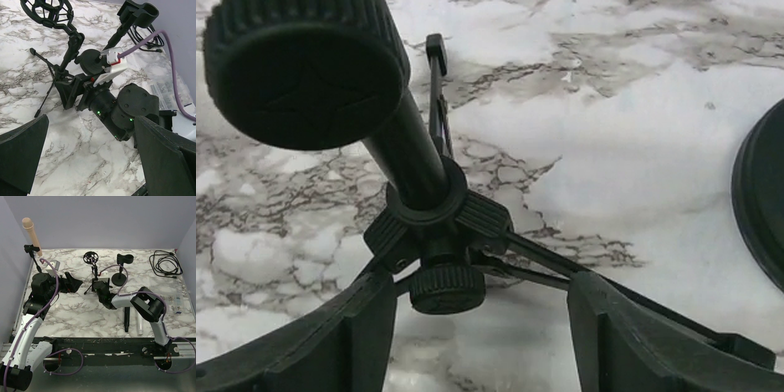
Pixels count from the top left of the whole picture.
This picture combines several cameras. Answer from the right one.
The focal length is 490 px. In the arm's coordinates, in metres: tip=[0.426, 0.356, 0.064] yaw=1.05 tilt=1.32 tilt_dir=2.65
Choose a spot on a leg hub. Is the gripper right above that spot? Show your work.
Leg hub: at (442, 232)
Where the gripper would land: (481, 286)
Offset right in the picture ≈ -0.008 m
Offset up in the picture ≈ 0.009 m
Picture right, in the arm's axes = (cos(yaw), sin(yaw)) = (cos(1.05), sin(1.05)) = (0.498, 0.867)
Picture up, in the arm's axes = (-sin(yaw), cos(yaw)) = (-0.867, 0.498)
Move = offset right * picture right + offset up * picture up = -0.008 * (0.498, 0.867) + 0.009 * (-0.867, 0.498) = (-0.012, -0.002) m
Target = tip + move = (0.426, 0.356) + (-0.012, -0.002) = (0.414, 0.354) m
Distance to move = sqrt((-0.012)^2 + (-0.002)^2) = 0.012 m
Lined up (within 0.02 m)? 0.012 < 0.02, so yes
